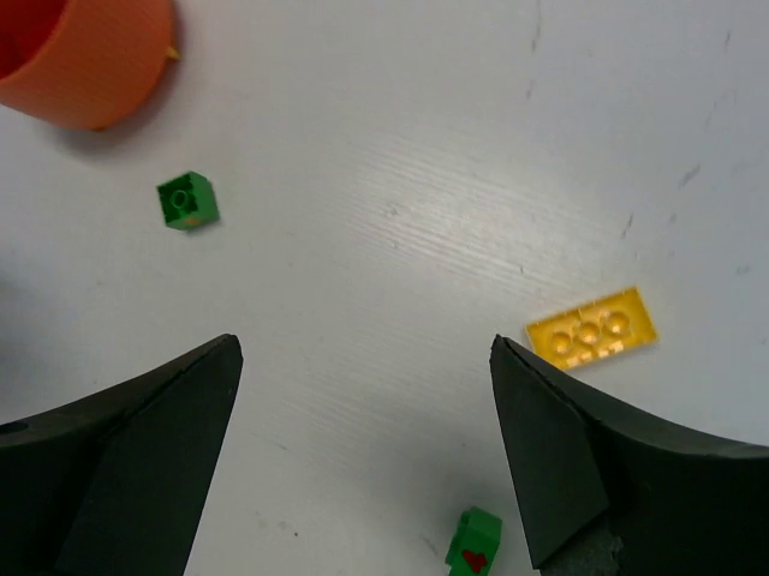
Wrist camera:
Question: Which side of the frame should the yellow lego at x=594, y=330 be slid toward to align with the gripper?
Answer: Left

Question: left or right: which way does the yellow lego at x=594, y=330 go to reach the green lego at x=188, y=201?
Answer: Left

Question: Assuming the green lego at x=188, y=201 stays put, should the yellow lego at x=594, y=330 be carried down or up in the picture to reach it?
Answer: Up

